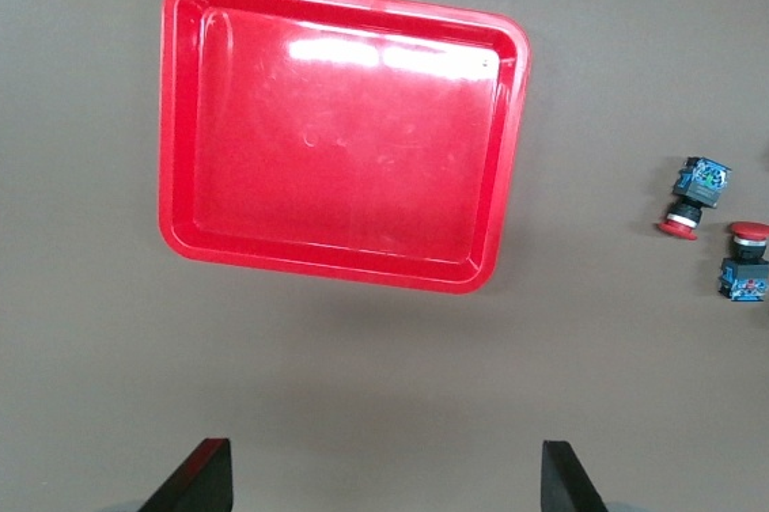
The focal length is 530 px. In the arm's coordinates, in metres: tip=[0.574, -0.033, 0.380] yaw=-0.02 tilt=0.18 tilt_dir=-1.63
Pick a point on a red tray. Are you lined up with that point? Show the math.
Red tray: at (340, 125)
Spot straight below the gripper: (413, 214)
Error right in the image ≈ -0.070 m
Error up in the image ≈ 0.089 m
Image right, in the arm's axes = (cos(yaw), sin(yaw)) = (cos(-0.02), sin(-0.02)) = (1.000, -0.020)
Image up, in the arm's axes = (-sin(yaw), cos(yaw)) = (0.020, 1.000)
Move = error right × image right + error up × image up = -0.070 × (1.000, -0.020) + 0.089 × (0.020, 1.000) = (-0.068, 0.090) m
Goal = tip + move = (0.574, -0.033) + (-0.068, 0.090) = (0.506, 0.057) m
Length of the move = √((-0.068)² + 0.090²) = 0.113 m
Lined up (within 0.02 m)? 0.113 ≥ 0.02, so no
